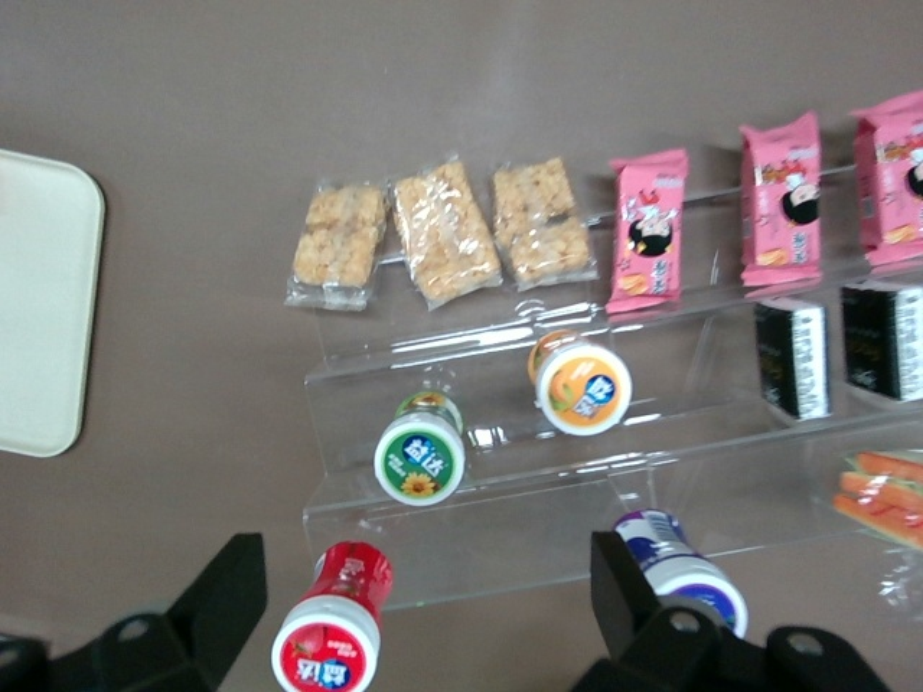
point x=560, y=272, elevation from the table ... 0.056 m
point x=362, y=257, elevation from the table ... 0.052 m
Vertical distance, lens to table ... 0.492 m
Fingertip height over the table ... 0.347 m
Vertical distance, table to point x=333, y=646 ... 0.232 m
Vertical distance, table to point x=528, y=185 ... 0.031 m
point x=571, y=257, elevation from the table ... 0.058 m
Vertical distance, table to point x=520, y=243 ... 0.047 m
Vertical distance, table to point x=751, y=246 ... 0.055 m
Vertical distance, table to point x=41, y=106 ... 0.000 m
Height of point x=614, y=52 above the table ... 0.000 m
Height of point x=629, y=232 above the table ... 0.067 m
